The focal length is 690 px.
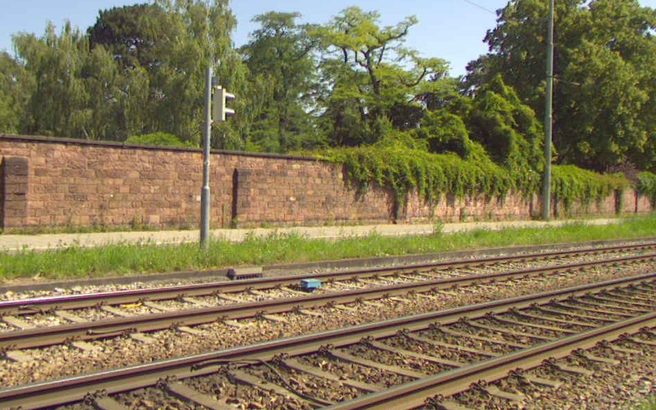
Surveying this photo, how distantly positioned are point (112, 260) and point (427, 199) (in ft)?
61.3

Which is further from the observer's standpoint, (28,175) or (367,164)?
(367,164)

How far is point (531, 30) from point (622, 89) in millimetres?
6914

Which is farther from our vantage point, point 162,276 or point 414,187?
point 414,187

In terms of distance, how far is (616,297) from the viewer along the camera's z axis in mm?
11497

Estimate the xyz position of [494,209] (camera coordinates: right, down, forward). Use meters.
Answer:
(6.97, 0.18, 31.73)

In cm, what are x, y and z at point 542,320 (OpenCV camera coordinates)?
(260, 137, 930)

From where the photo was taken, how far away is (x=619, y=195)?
46.5 m

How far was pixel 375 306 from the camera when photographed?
9375 mm

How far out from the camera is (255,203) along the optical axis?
19.8 m

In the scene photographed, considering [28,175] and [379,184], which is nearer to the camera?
[28,175]

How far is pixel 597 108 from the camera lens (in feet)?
164

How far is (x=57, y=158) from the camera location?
14777 millimetres

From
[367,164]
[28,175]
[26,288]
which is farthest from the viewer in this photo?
[367,164]

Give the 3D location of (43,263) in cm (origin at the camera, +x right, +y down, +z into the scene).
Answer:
(-384, 78, 884)

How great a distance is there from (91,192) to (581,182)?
30.6 metres

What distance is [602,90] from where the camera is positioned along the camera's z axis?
48.2 metres

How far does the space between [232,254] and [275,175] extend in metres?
9.06

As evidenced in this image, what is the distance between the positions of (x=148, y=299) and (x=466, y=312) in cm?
394

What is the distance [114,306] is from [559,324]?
537 cm

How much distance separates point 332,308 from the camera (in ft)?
29.5

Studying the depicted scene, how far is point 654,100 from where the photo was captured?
50986 millimetres

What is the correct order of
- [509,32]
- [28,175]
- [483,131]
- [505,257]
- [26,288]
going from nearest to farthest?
[26,288], [28,175], [505,257], [483,131], [509,32]
